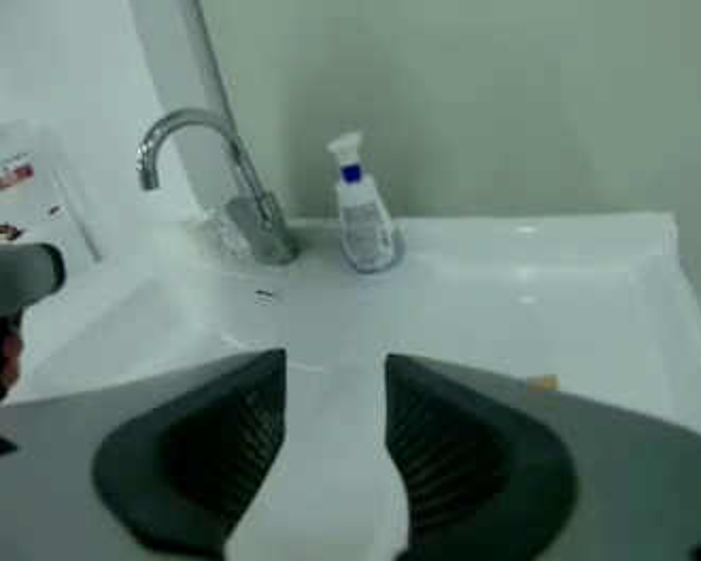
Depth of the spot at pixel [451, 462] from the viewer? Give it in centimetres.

Maybe 8.4 cm.

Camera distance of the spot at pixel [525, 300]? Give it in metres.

Depth: 0.327 m.

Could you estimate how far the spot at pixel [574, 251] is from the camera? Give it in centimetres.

I'd say 31.7 cm.

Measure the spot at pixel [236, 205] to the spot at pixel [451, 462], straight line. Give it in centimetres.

I'd say 35.5 cm.

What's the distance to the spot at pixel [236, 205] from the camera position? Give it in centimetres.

About 36.7 cm from the camera.

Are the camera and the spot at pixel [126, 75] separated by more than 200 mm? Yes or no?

yes

